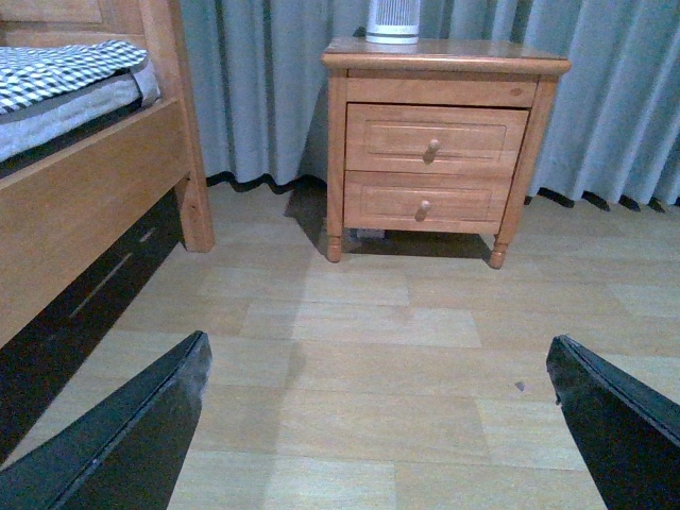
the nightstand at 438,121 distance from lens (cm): 85.9
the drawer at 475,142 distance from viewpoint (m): 0.874
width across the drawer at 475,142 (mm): 131
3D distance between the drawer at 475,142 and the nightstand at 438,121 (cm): 9.1
